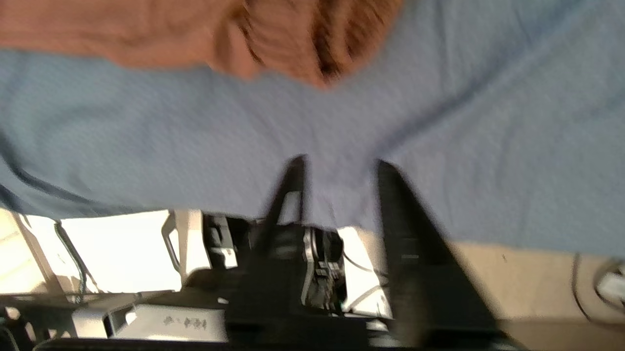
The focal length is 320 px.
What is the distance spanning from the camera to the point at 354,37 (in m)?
0.170

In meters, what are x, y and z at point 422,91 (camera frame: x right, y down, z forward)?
(0.062, -0.049, 0.180)

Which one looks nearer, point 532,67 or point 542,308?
point 532,67

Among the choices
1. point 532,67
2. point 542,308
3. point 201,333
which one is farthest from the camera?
point 542,308

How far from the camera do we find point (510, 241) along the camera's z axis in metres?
0.239

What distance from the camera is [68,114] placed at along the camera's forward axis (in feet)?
0.811

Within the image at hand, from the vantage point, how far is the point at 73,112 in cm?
24.5

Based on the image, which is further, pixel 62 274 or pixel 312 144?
pixel 62 274

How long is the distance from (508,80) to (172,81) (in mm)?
208

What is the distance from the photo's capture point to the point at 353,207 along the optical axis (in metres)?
0.235

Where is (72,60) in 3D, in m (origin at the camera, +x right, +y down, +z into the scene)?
(-0.172, -0.082, 0.222)

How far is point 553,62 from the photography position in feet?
0.518

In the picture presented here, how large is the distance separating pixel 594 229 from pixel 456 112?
13.8 cm

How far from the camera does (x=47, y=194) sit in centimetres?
30.2

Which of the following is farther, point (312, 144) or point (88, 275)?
point (88, 275)

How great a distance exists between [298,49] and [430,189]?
12.5 cm

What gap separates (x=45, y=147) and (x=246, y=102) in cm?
19.6

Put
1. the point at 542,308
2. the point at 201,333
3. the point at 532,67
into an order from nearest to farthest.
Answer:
1. the point at 532,67
2. the point at 201,333
3. the point at 542,308

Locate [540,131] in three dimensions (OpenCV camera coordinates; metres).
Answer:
(0.131, -0.026, 0.180)

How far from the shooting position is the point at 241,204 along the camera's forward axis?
265 millimetres

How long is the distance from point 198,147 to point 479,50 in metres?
0.194

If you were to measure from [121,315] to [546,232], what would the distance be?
513 millimetres

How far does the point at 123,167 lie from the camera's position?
268 mm
